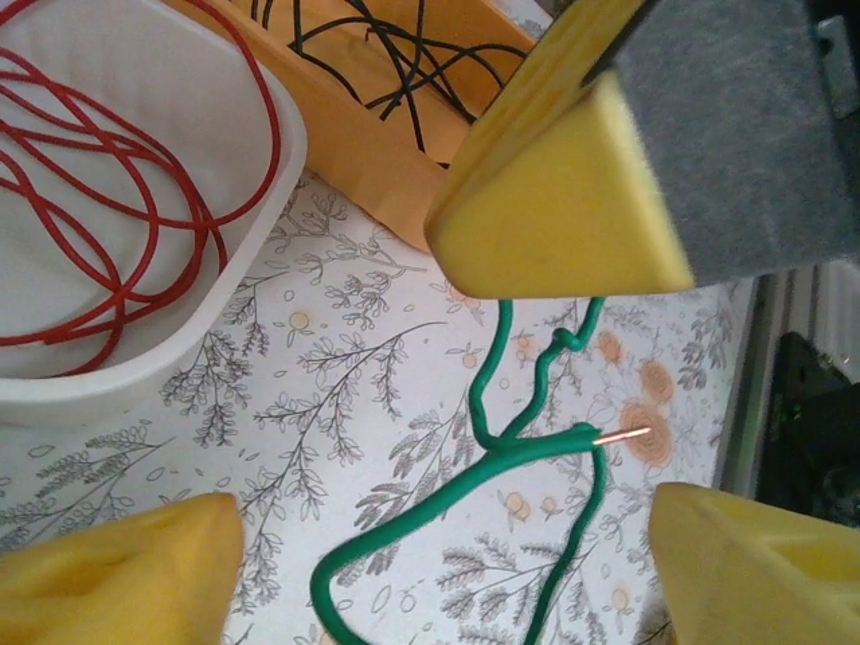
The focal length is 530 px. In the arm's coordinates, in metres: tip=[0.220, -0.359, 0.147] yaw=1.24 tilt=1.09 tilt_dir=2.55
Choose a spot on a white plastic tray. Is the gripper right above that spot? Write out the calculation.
White plastic tray: pixel (180, 81)
Spot straight below the gripper: (294, 589)
Error right in the image ~ -0.085 m
Error up in the image ~ 0.185 m
Image right, in the arm's axes = (cos(yaw), sin(yaw)) = (cos(1.24), sin(1.24)) = (0.325, 0.946)
Image up, in the arm's axes = (-sin(yaw), cos(yaw)) = (-0.946, 0.325)
Move = error right * image right + error up * image up = -0.085 * (0.325, 0.946) + 0.185 * (-0.946, 0.325) = (-0.203, -0.020) m
Target = tip + move = (0.220, -0.359) + (-0.203, -0.020) = (0.017, -0.379) m
Distance to move = sqrt((-0.203)**2 + (-0.020)**2) = 0.204 m
Lined up (within 0.02 m)? 0.204 >= 0.02, so no
